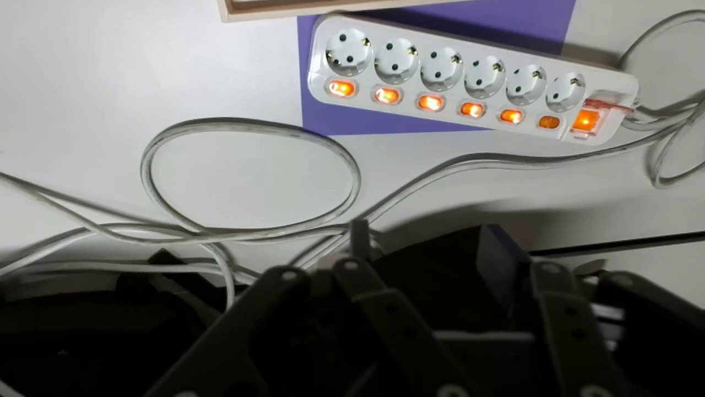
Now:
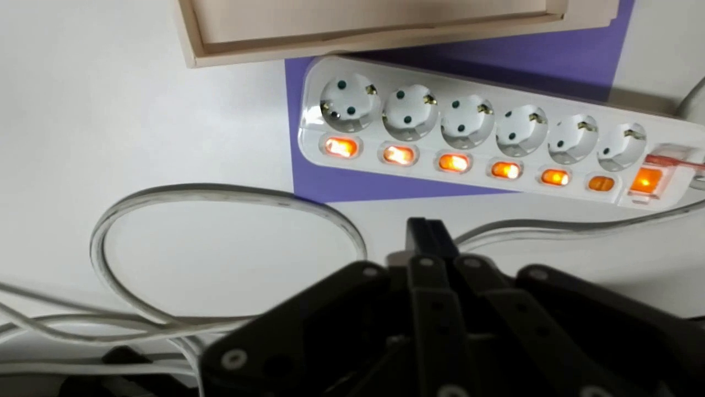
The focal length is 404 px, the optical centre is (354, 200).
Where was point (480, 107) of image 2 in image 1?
[453, 57]
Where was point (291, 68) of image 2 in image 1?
[302, 23]
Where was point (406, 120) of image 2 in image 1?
[394, 67]
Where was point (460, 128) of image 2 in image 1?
[437, 74]
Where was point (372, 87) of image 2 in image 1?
[367, 40]
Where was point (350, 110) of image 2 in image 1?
[349, 58]
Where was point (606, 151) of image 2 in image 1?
[555, 96]
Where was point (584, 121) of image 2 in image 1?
[537, 70]
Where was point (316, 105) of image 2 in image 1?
[322, 53]
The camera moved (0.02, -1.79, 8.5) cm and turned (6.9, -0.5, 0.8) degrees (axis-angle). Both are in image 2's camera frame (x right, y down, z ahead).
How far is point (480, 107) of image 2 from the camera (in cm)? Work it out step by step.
In image 1: (453, 57)
Lens distortion: small
Corrected for the turn = (453, 57) rotated by (-6.9, 0.5, -0.8) degrees = (452, 108)
Disparity in x = 452 - 480 = -28 px
Pixels from centre = 452 - 354 = 98 px
Depth = (focal length × move right - pixels from centre × move ahead) / disparity = (404 × 0.02 - 98 × 8.5) / (-28) = (8.08 - 833) / (-28) = -824.92 / (-28) = 29.5 cm
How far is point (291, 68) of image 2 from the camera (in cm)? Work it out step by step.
In image 1: (302, 23)
Lens distortion: small
Corrected for the turn = (302, 23) rotated by (-6.9, 0.5, -0.8) degrees = (306, 79)
Disparity in x = 306 - 291 = 15 px
Pixels from centre = 306 - 354 = -48 px
Depth = (focal length × move right - pixels from centre × move ahead) / disparity = (404 × 0.02 - (-48) × 8.5) / 15 = (8.08 - (-408)) / 15 = 416.08 / 15 = 27.7 cm
